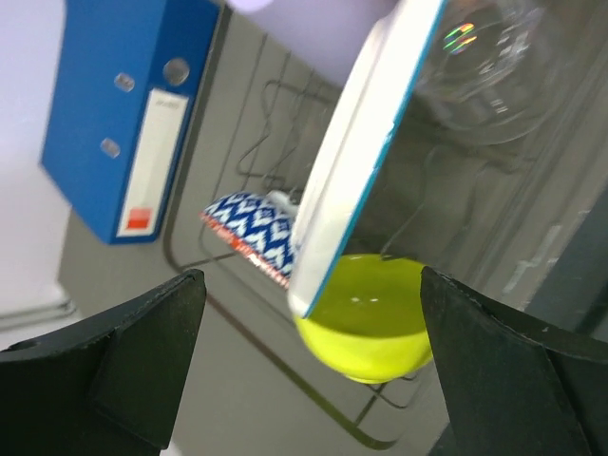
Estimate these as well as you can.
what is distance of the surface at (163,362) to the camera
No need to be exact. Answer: Roughly 0.11 metres.
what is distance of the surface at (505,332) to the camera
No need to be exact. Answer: Roughly 0.08 metres.
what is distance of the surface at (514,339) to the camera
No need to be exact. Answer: Roughly 0.08 metres.
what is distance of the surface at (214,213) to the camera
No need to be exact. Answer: Roughly 0.28 metres.
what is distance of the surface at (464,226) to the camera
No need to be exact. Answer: Roughly 0.29 metres.
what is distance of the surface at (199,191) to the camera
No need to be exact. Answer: Roughly 0.47 metres.
